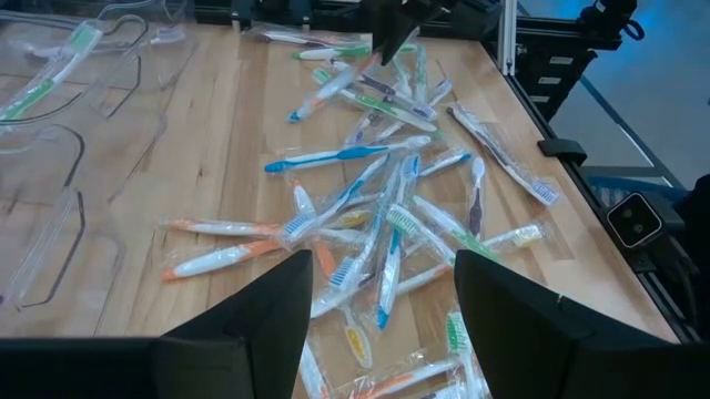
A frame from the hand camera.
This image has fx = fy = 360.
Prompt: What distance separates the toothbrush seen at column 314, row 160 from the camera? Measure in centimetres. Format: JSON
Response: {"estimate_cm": 38.7}

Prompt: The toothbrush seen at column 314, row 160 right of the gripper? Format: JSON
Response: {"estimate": false}

